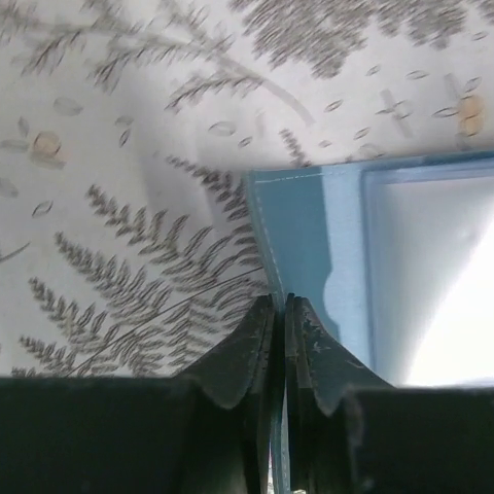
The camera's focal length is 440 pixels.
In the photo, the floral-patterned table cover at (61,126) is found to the left of the gripper.
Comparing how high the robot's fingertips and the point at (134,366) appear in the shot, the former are higher.
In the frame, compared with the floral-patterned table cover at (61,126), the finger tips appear lower.
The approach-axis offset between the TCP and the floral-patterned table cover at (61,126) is 43mm.
